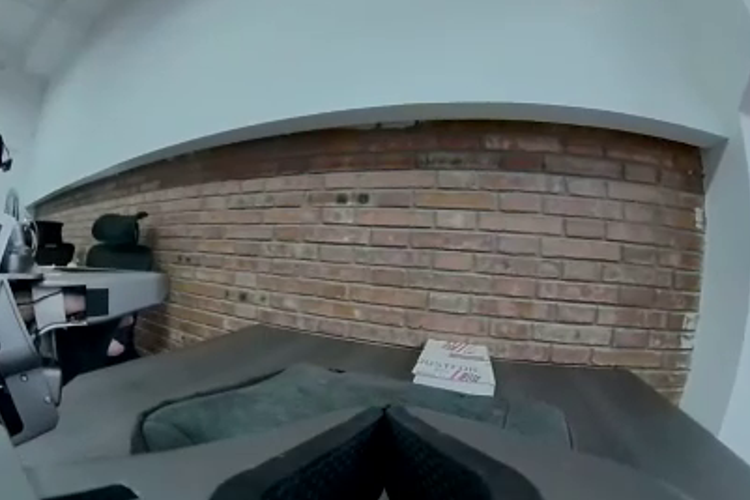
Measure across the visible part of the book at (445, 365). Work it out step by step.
Real size ≈ 18.1 cm
Edges: (415, 361), (493, 372)
Size in the image = √((493 − 415)² + (372 − 361)²) = 79 px
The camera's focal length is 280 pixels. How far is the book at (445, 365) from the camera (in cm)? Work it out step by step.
Depth = focal length × real size / size in the image = 280 × 18.1 / 79 = 64.2 cm
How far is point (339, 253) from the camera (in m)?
0.864
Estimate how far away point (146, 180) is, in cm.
113.9
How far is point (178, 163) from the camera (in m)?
1.064
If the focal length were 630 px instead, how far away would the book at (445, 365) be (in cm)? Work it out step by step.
Depth = focal length × real size / size in the image = 630 × 18.1 / 79 = 144.3 cm
